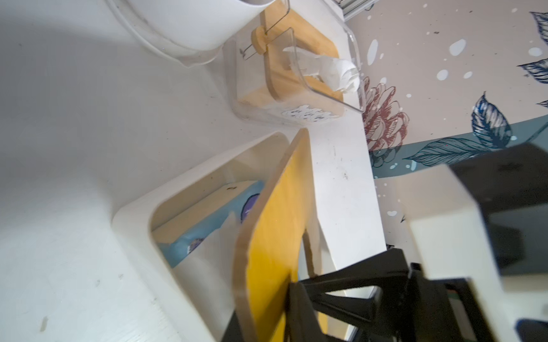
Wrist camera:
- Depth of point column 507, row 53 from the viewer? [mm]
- 475 mm
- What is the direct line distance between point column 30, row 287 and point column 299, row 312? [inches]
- 7 in
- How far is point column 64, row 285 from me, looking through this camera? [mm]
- 145 mm
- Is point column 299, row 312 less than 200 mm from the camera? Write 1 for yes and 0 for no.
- 1
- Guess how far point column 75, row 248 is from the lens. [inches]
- 6 in
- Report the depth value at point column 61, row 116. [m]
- 0.15 m
